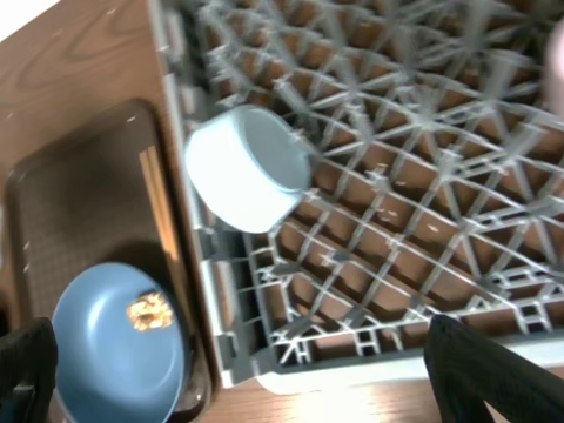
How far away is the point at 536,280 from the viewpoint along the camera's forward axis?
32.8 cm

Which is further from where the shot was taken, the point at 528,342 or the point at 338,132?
the point at 338,132

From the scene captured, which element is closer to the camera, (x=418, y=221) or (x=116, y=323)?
(x=418, y=221)

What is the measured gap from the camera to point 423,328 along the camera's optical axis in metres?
0.089

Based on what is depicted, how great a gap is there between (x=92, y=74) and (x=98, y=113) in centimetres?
6.5

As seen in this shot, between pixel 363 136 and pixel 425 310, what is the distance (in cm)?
16.4

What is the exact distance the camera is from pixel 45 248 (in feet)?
1.739

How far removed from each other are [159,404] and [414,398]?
0.903 feet

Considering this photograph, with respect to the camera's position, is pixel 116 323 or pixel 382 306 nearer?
pixel 382 306

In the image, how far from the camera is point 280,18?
16.38 inches

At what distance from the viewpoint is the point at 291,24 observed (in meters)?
0.421

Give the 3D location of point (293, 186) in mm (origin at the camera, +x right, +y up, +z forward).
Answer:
(8, 21, 316)

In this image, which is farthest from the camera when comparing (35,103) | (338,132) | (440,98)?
(35,103)

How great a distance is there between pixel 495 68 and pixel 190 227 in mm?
338

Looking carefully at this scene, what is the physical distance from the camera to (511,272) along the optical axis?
0.334 m

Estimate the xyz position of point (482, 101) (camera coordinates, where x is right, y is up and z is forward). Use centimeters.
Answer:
(17.4, 9.6, 35.0)

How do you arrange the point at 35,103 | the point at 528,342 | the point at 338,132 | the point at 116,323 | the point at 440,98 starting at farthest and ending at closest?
the point at 35,103 > the point at 116,323 > the point at 338,132 > the point at 440,98 > the point at 528,342

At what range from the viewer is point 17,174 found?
559 mm

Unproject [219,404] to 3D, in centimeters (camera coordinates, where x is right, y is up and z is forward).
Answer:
(-7.1, -21.8, 42.3)

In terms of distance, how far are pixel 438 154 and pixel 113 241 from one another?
1.308ft

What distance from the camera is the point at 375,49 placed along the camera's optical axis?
38.7 cm

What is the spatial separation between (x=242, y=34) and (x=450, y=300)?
35.9cm

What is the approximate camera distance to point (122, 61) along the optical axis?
51.8 cm
